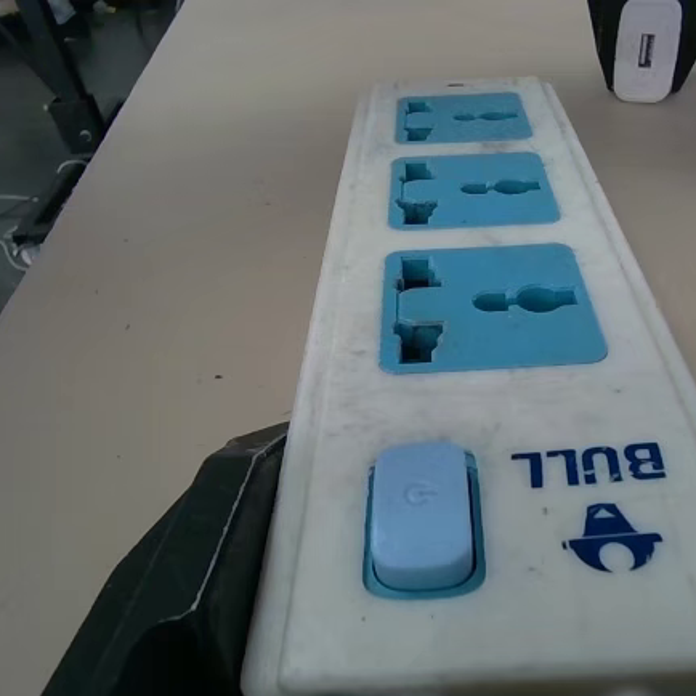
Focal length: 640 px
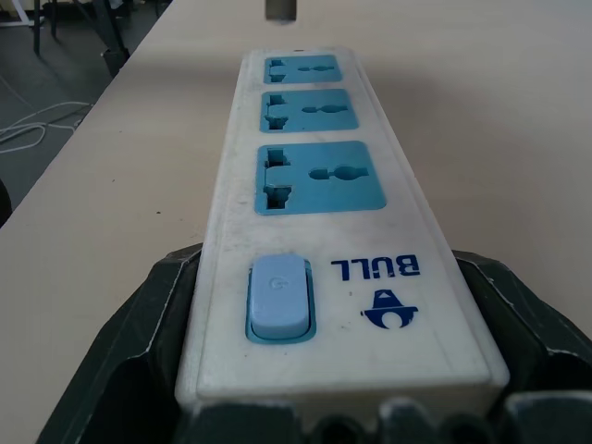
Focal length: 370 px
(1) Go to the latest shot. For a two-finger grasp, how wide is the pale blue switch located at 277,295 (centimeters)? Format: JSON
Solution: {"value_cm": 1.0}
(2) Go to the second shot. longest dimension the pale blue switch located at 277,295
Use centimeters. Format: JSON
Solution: {"value_cm": 1.7}
